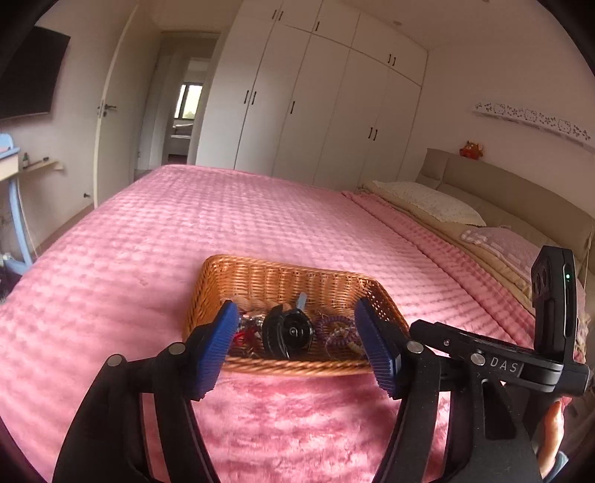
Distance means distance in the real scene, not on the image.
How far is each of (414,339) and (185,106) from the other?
455.9 cm

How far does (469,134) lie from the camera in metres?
1.377

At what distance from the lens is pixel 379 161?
220.8cm

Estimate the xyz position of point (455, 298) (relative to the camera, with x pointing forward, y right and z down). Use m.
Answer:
(0.538, 0.459, 0.152)

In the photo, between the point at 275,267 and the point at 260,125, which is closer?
the point at 275,267

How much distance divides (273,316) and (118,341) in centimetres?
20.0

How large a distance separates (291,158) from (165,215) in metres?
1.668

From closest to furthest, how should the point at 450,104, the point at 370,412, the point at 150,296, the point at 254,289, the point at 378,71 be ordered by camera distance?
1. the point at 370,412
2. the point at 150,296
3. the point at 254,289
4. the point at 450,104
5. the point at 378,71

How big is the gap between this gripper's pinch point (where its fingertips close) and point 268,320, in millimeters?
121

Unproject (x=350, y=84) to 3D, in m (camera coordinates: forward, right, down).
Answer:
(1.746, 0.504, -1.544)

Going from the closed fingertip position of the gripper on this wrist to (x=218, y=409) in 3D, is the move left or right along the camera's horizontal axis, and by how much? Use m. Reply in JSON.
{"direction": "left", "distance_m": 0.080}

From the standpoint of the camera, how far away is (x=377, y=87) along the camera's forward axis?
180.0 cm

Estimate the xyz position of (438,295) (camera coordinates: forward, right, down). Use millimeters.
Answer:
(527, 384, 136)

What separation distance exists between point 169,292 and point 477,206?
170.6 cm

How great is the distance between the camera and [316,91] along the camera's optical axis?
1.729m

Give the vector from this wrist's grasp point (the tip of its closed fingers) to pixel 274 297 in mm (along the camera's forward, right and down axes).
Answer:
(225, -36, 48)

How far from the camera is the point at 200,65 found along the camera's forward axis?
8.828ft

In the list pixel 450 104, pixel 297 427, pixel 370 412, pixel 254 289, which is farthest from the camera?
pixel 450 104

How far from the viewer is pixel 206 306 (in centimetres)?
25.2

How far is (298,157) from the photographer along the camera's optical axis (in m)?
2.010

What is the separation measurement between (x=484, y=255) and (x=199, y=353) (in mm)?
1032

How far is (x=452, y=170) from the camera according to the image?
1.434m

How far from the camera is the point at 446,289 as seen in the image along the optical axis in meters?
0.576

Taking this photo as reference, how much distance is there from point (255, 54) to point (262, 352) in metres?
2.151

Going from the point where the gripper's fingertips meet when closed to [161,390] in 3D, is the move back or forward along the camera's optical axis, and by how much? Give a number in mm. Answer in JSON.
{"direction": "back", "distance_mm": 75}

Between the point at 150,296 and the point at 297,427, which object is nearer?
the point at 297,427

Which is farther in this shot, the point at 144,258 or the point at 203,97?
the point at 203,97
